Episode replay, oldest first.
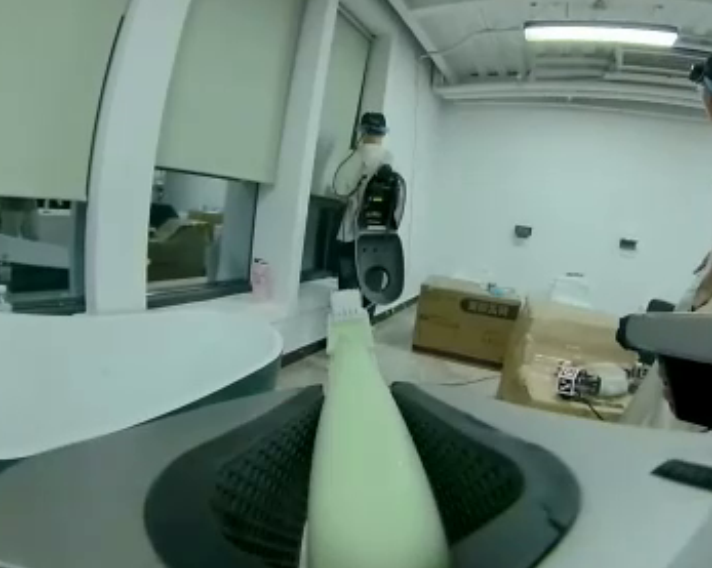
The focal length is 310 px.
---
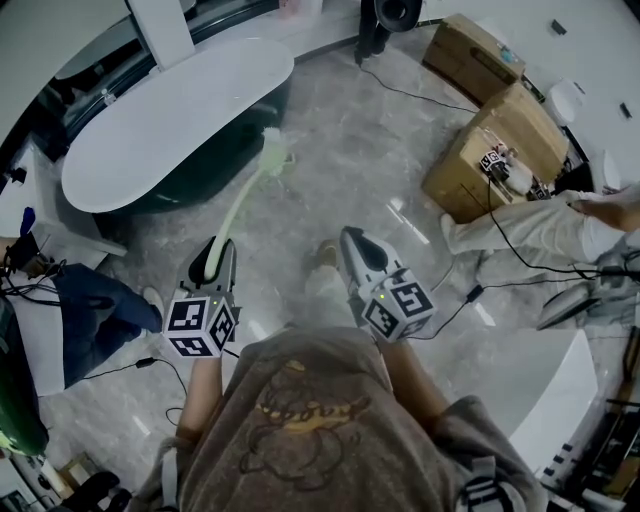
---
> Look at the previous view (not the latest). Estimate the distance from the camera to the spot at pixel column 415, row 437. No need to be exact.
0.1 metres
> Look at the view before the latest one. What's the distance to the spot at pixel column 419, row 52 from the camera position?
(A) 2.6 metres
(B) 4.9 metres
A
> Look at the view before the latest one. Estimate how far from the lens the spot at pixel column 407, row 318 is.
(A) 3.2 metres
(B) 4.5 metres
A
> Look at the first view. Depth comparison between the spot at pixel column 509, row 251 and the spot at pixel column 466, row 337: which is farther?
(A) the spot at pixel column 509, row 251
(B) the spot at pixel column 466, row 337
A
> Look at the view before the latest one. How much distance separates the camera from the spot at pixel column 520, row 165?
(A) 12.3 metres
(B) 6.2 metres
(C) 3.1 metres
C
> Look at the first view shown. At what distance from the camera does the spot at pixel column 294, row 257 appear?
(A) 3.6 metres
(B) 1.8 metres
B
